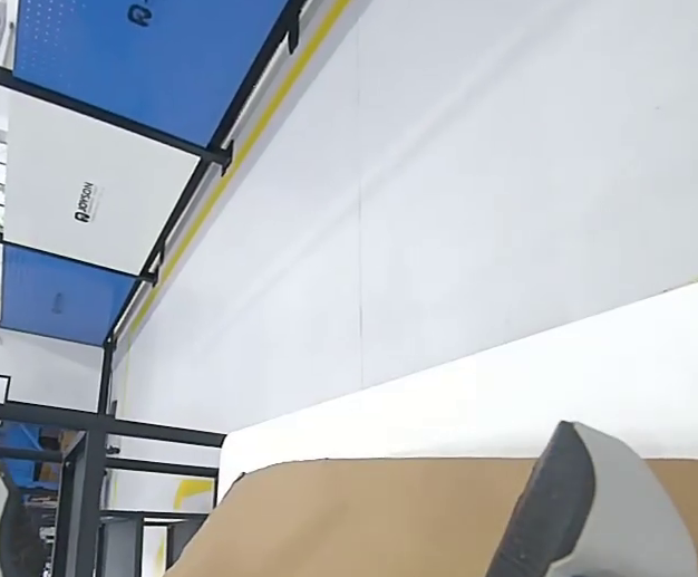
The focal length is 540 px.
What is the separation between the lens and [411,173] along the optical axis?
62.46 inches

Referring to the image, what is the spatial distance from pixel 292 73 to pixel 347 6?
1.303 feet

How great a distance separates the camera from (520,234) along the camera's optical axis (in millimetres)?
1205

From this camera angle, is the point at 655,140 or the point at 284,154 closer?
the point at 655,140

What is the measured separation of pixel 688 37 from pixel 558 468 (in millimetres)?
1140

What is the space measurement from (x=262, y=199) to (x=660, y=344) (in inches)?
91.60

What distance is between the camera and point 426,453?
0.36 metres

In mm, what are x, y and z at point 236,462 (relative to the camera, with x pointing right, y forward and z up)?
(-139, 629, -215)

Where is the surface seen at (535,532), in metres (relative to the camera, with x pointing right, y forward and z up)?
(0.030, 0.085, -0.040)

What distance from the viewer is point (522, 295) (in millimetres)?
1151

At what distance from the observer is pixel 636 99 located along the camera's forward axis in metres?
1.06

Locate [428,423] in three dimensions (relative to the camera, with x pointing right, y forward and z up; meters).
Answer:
(0.053, 0.368, -0.095)

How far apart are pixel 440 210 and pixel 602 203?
1.484ft

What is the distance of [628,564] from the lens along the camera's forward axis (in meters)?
0.07

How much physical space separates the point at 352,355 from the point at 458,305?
1.406ft

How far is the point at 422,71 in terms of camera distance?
1.67 metres

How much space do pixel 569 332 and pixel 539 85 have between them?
110.5 centimetres

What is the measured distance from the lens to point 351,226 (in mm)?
1790

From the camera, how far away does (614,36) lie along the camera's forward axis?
1.14 metres
